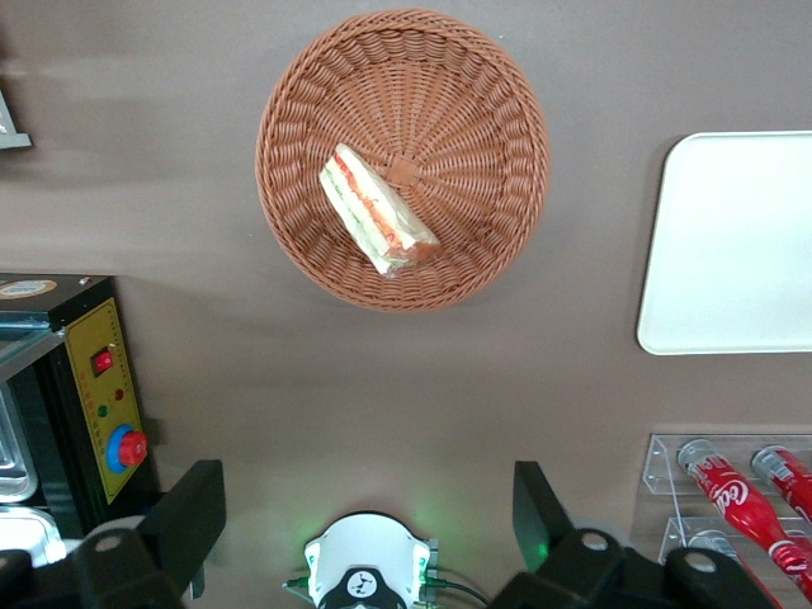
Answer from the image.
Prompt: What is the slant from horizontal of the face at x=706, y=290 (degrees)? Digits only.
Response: 0

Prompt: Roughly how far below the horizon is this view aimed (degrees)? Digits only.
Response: 69

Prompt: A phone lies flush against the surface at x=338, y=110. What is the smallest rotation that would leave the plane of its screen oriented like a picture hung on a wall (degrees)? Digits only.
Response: 89

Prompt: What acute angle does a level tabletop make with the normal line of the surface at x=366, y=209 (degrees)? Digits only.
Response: 47

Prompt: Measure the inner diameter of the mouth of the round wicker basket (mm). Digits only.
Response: 275

